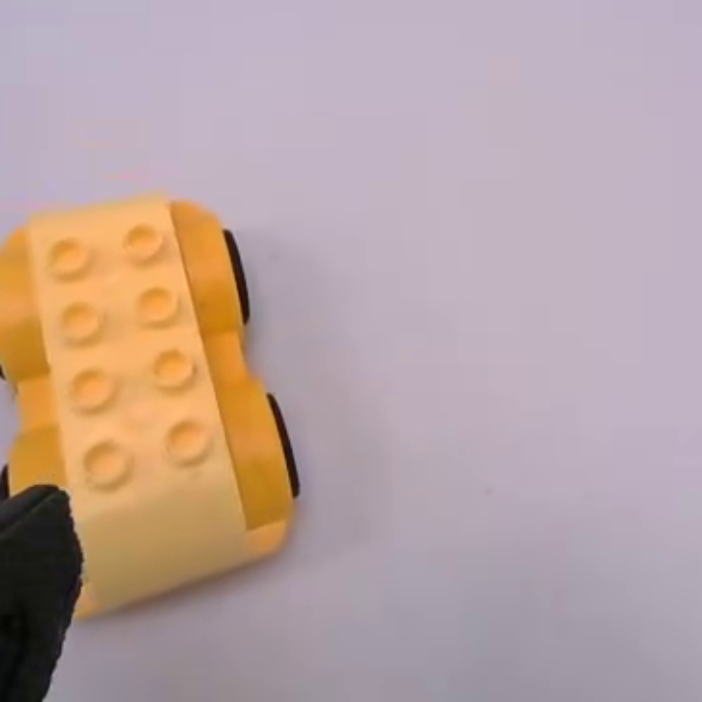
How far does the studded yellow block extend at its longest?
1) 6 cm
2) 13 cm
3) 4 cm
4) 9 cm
4) 9 cm
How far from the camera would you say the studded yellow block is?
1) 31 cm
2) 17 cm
2) 17 cm
